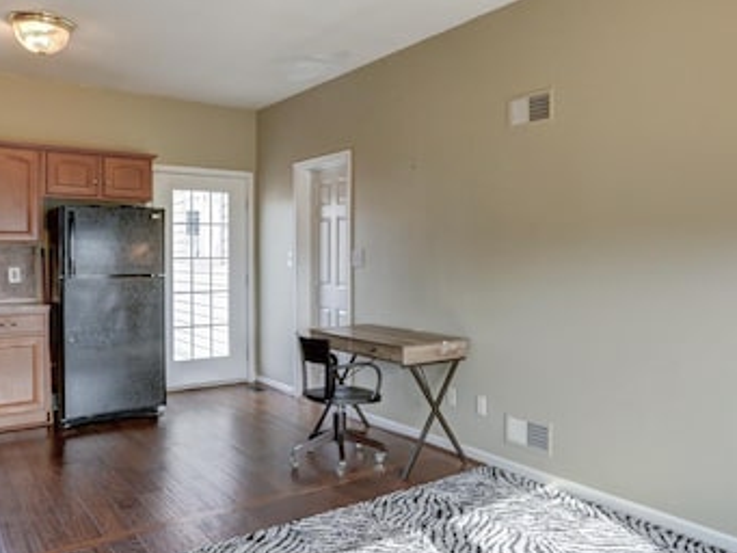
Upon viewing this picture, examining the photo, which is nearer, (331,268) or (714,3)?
(714,3)

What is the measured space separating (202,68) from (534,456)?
3.71 m

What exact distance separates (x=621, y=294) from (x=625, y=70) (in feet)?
3.65

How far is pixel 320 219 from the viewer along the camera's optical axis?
5.71m

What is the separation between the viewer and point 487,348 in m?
3.92

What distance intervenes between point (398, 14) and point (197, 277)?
130 inches

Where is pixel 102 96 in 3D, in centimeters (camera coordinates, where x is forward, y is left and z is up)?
(565, 227, 156)

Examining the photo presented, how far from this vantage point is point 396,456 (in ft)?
13.7

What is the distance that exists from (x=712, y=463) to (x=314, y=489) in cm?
202

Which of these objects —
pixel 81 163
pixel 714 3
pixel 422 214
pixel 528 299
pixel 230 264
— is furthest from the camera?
pixel 230 264

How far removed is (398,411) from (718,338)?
2449 mm

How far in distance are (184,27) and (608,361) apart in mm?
3238

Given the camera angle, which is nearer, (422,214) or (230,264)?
(422,214)

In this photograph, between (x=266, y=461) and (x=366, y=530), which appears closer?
(x=366, y=530)

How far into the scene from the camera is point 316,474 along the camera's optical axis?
387 cm

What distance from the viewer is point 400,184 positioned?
4573mm

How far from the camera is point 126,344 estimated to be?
523 centimetres

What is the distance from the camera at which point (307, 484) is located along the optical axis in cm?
370

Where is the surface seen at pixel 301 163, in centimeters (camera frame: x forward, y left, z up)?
(571, 58, 101)

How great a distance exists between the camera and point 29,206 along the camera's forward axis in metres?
5.09

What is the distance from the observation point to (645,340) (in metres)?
3.04

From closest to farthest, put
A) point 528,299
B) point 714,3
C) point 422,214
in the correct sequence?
point 714,3
point 528,299
point 422,214

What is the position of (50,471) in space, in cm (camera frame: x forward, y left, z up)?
(403, 188, -116)
